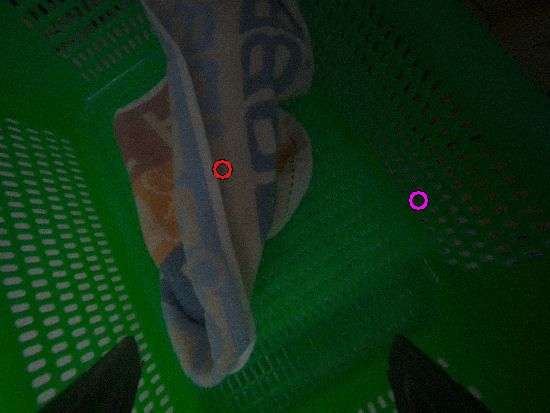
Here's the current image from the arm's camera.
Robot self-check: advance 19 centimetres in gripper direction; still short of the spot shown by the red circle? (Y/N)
N

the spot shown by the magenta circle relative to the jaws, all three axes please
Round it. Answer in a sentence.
Go 10 centimetres to the right, 2 centimetres up and 9 centimetres forward.

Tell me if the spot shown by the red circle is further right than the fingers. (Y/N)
N

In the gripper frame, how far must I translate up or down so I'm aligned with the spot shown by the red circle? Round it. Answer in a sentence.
Nudge it 4 centimetres up.

